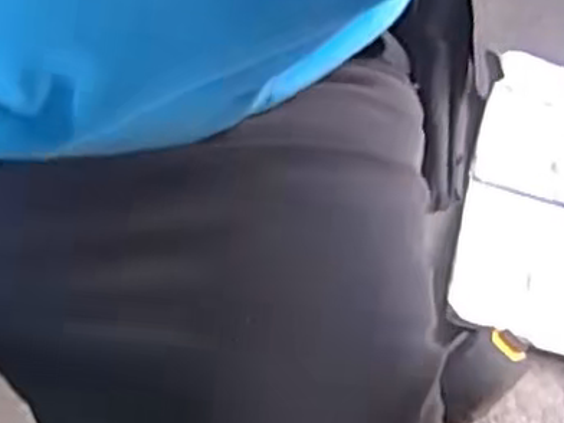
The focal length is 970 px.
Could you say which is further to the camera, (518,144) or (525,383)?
(518,144)

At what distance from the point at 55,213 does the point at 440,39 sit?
226 millimetres

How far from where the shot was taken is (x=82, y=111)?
370 millimetres

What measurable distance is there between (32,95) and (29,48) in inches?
0.94

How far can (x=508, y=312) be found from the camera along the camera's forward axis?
851 mm

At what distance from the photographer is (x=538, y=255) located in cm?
85.5

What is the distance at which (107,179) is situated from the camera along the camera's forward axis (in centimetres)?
40.6

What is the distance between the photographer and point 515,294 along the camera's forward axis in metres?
0.85

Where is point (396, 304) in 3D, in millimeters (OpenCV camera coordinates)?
(49, 40, 418)

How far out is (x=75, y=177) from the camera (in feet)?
1.33

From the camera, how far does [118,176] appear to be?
16.04 inches

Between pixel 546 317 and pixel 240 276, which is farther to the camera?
pixel 546 317

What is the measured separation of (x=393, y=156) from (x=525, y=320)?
42.0cm

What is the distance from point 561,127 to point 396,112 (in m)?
0.48

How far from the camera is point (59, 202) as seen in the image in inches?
15.87

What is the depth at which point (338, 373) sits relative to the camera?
370mm

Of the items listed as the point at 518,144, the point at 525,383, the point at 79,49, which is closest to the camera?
the point at 79,49

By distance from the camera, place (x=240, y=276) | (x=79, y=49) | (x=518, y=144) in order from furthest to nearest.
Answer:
(x=518, y=144)
(x=240, y=276)
(x=79, y=49)

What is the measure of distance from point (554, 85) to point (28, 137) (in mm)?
676

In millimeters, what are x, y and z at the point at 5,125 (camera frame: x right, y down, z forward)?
(-108, -33, 378)

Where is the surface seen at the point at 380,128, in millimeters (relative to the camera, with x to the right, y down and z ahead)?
(49, -41, 480)

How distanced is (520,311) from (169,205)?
52.0cm
